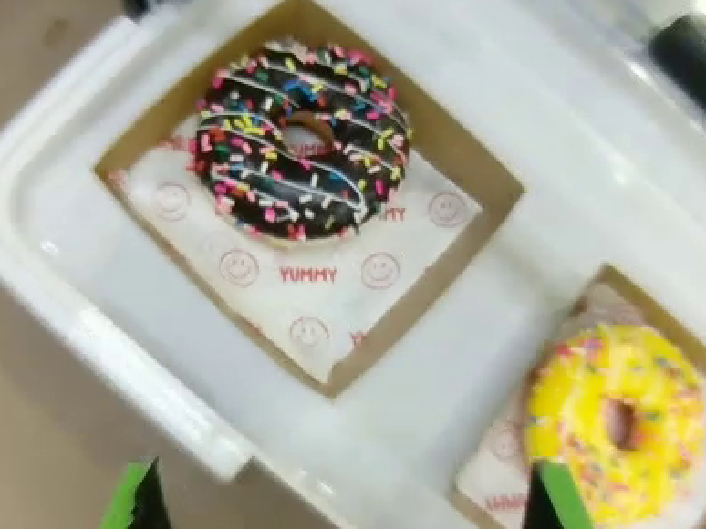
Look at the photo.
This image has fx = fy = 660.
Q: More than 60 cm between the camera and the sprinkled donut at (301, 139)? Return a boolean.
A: False
